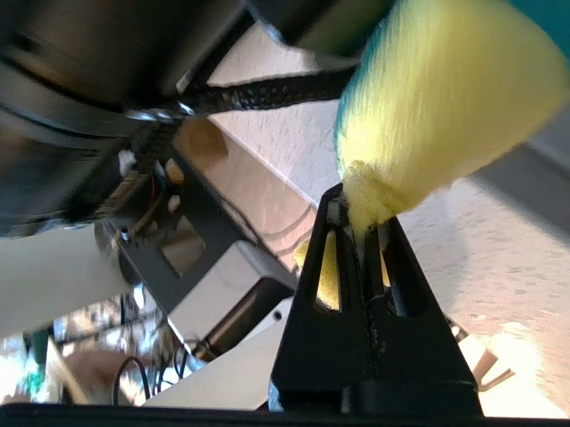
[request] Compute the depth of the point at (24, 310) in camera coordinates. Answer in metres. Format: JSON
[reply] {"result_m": 1.628}
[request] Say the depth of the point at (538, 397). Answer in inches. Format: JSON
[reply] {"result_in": 10.4}
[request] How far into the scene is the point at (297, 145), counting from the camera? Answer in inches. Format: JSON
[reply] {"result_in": 13.6}
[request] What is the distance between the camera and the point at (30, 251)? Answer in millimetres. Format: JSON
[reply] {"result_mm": 1765}
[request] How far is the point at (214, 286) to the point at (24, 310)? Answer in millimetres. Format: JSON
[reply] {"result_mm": 1553}
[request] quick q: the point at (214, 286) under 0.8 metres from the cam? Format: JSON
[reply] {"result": true}
